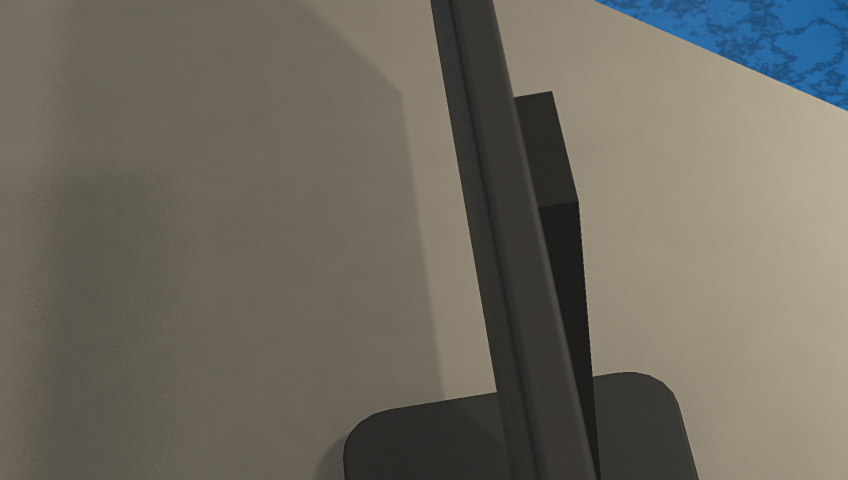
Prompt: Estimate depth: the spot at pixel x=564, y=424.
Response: In this image, the depth of the spot at pixel x=564, y=424 is roughly 0.244 meters.

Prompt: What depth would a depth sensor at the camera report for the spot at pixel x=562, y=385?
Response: In camera coordinates, the spot at pixel x=562, y=385 has a depth of 0.249 meters.

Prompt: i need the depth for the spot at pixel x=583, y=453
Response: The spot at pixel x=583, y=453 appears at a camera distance of 0.240 meters.

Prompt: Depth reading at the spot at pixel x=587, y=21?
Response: From the viewpoint of this photo, the spot at pixel x=587, y=21 is 1.015 meters away.

